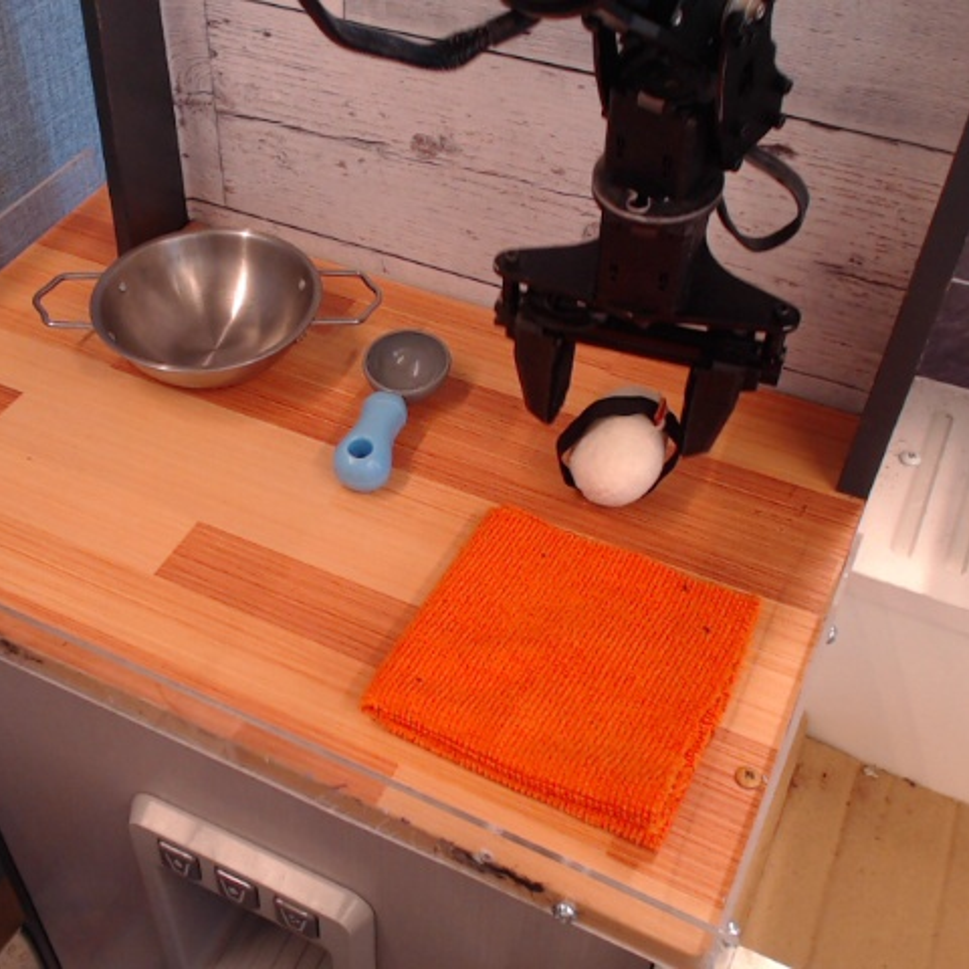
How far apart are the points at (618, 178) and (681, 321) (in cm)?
5.7
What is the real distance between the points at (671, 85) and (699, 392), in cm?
11.2
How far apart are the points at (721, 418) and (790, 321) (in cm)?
4.4
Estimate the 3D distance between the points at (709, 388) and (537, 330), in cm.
6.2
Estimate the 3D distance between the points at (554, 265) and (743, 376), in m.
0.07
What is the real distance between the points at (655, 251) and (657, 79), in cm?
5.5
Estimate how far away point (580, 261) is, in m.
0.43
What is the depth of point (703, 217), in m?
0.38
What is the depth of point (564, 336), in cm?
44.4
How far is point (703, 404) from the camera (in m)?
0.43
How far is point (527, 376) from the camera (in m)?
0.45
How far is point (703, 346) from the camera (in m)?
0.42
